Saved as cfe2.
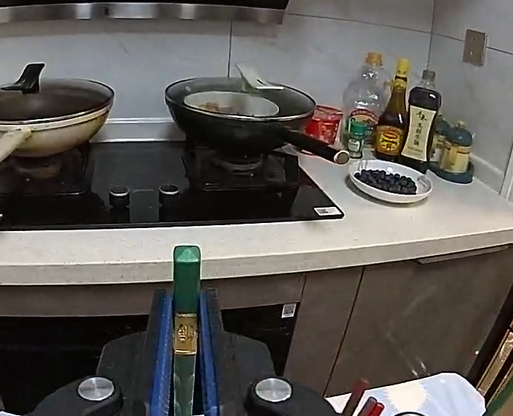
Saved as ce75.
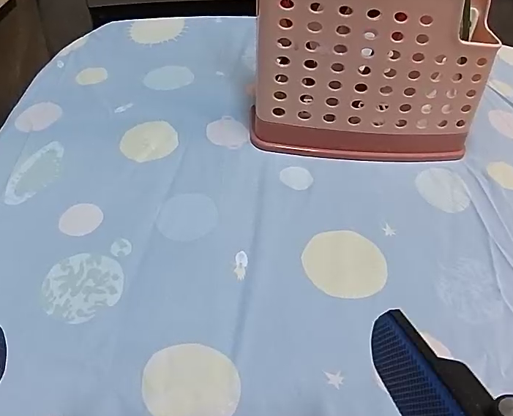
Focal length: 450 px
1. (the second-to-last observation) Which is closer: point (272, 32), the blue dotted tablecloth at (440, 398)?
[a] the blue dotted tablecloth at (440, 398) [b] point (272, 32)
[a]
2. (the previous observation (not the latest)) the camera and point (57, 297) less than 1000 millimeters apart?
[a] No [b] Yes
[b]
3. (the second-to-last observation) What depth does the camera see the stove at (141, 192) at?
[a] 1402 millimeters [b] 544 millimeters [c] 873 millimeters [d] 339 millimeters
[c]
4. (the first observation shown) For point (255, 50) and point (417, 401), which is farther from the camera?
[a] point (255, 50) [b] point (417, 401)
[a]
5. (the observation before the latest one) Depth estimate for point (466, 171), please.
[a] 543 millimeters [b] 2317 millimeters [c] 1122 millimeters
[c]
